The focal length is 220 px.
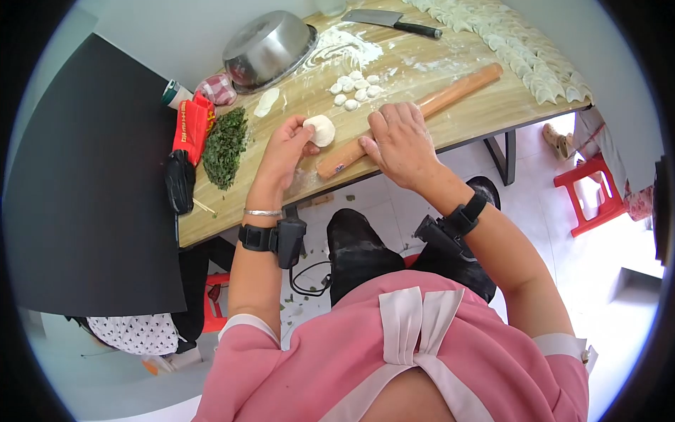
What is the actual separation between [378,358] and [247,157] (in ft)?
1.419

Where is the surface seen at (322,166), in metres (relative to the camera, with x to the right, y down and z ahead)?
(-0.023, -0.069, 0.331)

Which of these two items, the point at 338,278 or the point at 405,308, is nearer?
the point at 405,308

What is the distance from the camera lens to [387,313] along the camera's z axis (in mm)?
232

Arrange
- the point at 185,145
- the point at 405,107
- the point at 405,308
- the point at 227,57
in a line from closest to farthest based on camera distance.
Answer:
the point at 405,308, the point at 405,107, the point at 227,57, the point at 185,145

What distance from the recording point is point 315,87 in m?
0.406

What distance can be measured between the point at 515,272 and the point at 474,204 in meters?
0.110

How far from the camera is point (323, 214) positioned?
3.673 ft

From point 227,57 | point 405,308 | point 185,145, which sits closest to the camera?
point 405,308

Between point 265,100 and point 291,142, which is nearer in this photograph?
point 291,142

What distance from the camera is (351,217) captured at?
0.737 m

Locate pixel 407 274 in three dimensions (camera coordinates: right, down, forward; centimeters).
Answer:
(13.4, 12.3, 39.5)

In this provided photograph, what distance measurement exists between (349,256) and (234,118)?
17.56 inches

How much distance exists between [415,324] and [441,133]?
0.905ft

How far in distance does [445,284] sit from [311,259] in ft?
2.819

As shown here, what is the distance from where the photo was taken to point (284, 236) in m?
0.300

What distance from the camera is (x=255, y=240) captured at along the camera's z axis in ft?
0.962

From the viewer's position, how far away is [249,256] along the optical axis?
11.66 inches

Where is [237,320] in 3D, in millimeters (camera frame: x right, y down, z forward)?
(-135, 148, 248)

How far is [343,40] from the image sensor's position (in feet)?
1.348

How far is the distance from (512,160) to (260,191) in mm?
1009

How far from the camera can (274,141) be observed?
304mm

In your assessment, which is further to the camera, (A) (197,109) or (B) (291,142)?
(A) (197,109)
